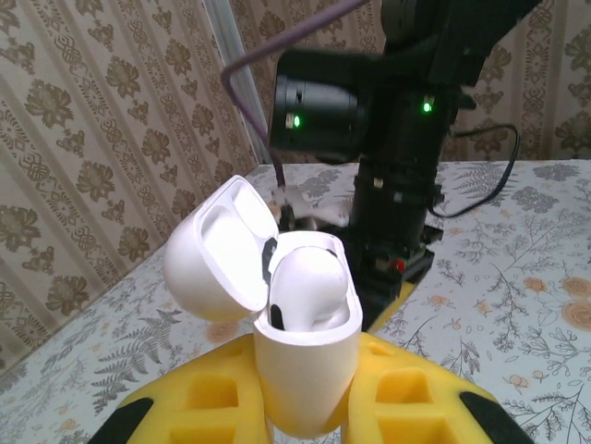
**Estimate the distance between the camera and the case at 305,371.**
62 mm

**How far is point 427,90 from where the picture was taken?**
227 mm

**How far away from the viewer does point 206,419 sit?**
57 mm

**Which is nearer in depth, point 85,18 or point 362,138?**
point 362,138

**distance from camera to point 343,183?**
725 mm

